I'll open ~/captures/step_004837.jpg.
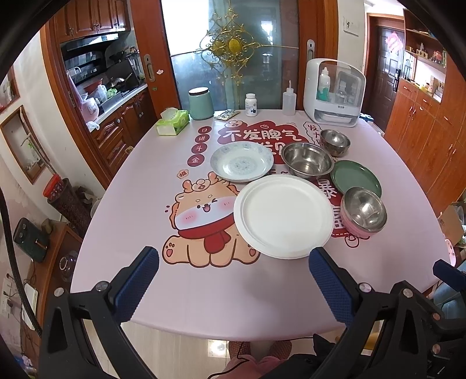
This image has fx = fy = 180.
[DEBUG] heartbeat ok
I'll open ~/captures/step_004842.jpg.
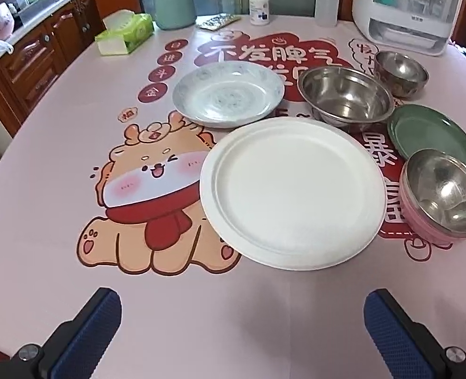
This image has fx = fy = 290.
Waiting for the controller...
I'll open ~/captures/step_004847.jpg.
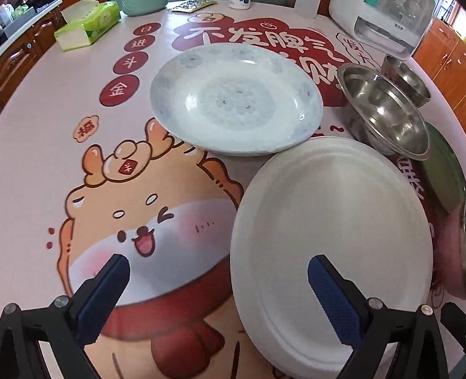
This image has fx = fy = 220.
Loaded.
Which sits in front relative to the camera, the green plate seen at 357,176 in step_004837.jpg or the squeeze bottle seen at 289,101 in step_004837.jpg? green plate
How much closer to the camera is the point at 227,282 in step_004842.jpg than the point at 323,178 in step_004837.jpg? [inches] 6.6
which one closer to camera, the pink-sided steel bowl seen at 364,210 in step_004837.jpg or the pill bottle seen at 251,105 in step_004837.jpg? pink-sided steel bowl
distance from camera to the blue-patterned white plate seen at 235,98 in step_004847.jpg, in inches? 8.8
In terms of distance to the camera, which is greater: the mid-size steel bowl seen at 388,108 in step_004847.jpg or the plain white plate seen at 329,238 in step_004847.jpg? mid-size steel bowl
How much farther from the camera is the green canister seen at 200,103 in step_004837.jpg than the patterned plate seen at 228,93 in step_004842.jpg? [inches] 9.0
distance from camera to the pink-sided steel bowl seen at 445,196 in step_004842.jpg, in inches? 11.4
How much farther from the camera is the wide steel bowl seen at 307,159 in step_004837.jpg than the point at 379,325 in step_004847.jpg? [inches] 17.7
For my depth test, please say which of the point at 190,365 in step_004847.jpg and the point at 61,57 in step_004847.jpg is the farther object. point at 61,57 in step_004847.jpg
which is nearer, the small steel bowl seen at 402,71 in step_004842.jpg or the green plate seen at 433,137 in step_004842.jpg green plate
